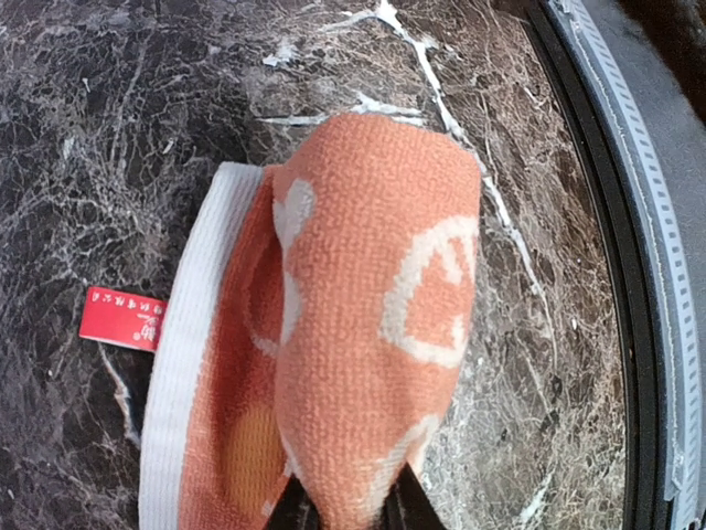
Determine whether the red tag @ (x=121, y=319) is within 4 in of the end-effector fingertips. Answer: yep
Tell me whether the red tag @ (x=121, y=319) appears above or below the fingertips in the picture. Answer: In the picture, the red tag @ (x=121, y=319) is above the fingertips.
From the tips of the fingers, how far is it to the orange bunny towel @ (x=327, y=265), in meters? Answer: Something like 0.058 m.
